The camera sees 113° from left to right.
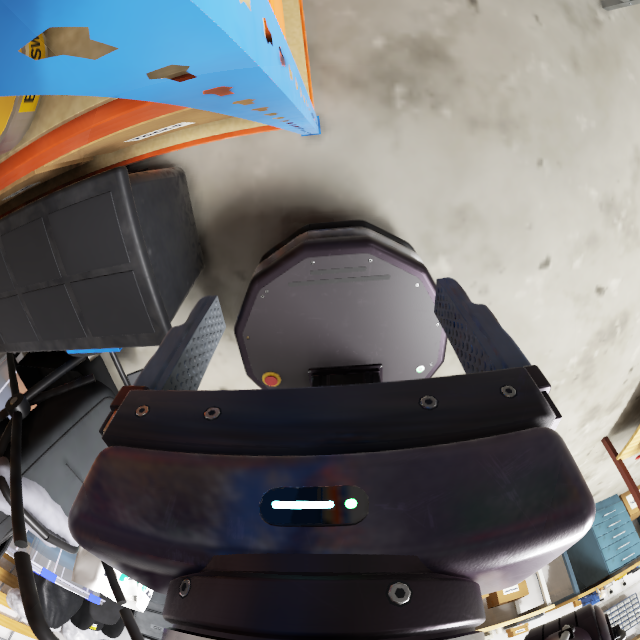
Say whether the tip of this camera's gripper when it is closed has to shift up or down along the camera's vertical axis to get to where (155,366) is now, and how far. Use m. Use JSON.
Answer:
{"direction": "down", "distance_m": 0.026}

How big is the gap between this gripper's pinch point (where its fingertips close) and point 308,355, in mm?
608

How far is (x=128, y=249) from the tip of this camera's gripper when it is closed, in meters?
0.533

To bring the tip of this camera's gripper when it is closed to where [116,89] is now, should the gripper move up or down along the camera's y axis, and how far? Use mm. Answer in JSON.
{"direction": "up", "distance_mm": 50}

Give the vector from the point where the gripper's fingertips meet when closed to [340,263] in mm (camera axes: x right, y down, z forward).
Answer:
(37, -104, 480)

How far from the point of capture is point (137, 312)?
60.0 cm

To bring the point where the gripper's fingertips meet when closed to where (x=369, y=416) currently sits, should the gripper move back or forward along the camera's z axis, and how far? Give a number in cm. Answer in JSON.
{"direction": "back", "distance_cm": 9.6}

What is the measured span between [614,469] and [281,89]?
325.6cm

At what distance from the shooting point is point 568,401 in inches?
48.49

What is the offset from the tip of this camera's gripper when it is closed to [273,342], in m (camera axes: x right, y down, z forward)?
(-0.111, 0.061, 0.583)

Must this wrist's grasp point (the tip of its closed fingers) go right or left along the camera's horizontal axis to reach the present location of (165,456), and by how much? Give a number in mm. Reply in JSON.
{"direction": "left", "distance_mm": 37}

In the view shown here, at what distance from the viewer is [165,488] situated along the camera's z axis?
0.054m

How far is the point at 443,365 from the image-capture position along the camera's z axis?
43.57 inches

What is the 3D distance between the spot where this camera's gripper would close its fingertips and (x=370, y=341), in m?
0.590

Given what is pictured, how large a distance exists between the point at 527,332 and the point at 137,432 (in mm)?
1254

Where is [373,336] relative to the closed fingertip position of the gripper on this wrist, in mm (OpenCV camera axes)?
(118, 46, 569)

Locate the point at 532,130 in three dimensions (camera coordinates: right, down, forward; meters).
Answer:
(0.604, -0.539, 0.677)

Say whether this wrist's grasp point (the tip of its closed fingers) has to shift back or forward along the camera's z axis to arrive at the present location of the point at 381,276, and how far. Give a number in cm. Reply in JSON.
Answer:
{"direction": "forward", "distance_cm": 49.1}

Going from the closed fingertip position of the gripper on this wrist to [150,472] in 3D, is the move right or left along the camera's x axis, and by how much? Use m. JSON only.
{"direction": "left", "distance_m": 0.039}

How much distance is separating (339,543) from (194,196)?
930 mm
